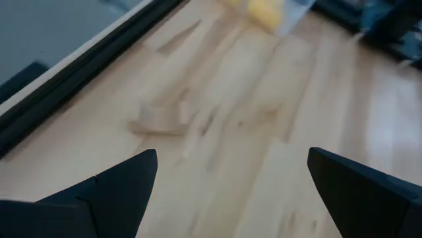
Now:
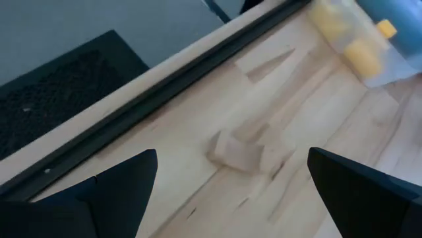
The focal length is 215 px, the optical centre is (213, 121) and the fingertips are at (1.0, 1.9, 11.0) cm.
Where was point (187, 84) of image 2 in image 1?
[92, 72]
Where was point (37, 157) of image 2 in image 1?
out of view
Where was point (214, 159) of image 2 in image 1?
[139, 131]
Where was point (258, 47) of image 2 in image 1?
[164, 26]
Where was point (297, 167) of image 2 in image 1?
[227, 118]
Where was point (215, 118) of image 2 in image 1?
[132, 94]
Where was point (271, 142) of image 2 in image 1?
[195, 102]
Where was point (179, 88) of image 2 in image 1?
[82, 78]
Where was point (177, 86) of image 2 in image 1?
[79, 76]
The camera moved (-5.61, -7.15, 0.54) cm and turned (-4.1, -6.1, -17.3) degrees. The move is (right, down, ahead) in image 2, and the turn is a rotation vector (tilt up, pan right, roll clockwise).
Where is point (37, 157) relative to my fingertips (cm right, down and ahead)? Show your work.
Match in image 1: out of view, so can't triangulate
Estimated depth ≈ 19.2 cm
Right of the camera ≈ -16.0 cm
Down from the camera ≈ 3.2 cm
From the fingertips = (right, down, depth) − fingertips = (-16.0, 3.2, 19.2) − (1.0, 1.9, 11.0) = (-17.0, 1.3, 8.2) cm
Would closing now pinch that exact spot? no
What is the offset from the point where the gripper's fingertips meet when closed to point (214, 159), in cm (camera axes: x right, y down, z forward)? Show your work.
Match in image 1: (139, 131)
Lens distortion: small
With the camera's turn undone = (139, 131) rotated by (4.1, 6.1, 17.3) degrees = (166, 97)
Shift in y = 97 − 159 = -62 px
Pixels from centre = 97 − 121 = -24 px
Depth = (focal length × move down − pixels from centre × move ahead) ÷ shift = (215 × (-7.15) − (-24) × 0.54) ÷ (-62) = (-1537.25 − (-12.96)) ÷ (-62) = -1524.29 ÷ (-62) = 24.6 cm
Right of the camera = (x − centre x) × depth ÷ focal length = (214 − 213) × 24.6 ÷ 215 = 0.1 cm
Down from the camera = (y − centre y) × depth ÷ focal length = (159 − 121) × 24.6 ÷ 215 = 4.3 cm
From the fingertips = (right, down, depth) − fingertips = (0.1, 4.3, 24.6) − (1.0, 1.9, 11.0) = (-0.9, 2.4, 13.6) cm
Would closing now pinch that exact spot? no
